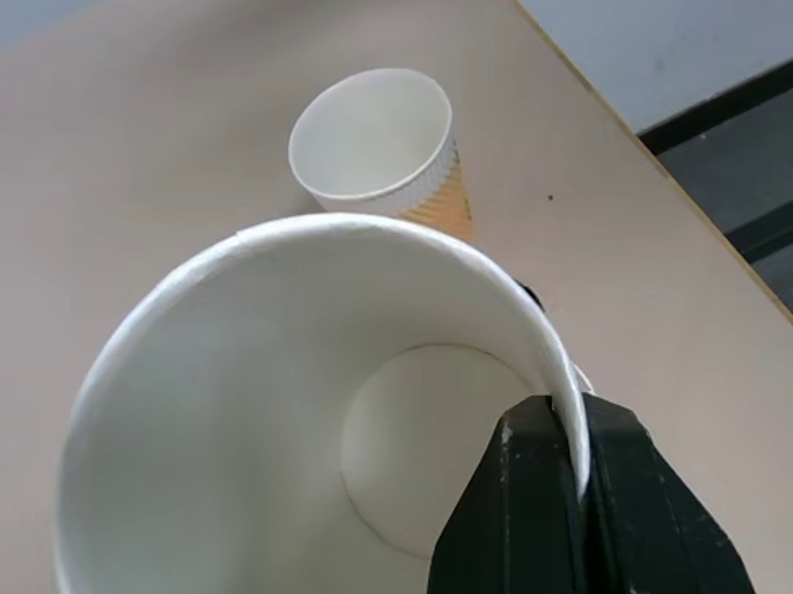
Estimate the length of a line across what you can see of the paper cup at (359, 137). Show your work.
Real span ≈ 7.2 cm
Edges: (297, 123), (459, 160)
Apparent span = √((459 - 297)² + (160 - 123)²) = 166 px
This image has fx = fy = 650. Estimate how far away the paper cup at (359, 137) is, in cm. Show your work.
Depth = focal length · real span / apparent span = 650 · 7.2 / 166 = 28.2 cm
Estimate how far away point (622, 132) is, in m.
0.349
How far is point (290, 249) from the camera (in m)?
0.075
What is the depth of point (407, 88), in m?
0.280
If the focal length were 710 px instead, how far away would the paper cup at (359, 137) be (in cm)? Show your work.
Depth = focal length · real span / apparent span = 710 · 7.2 / 166 = 30.8 cm
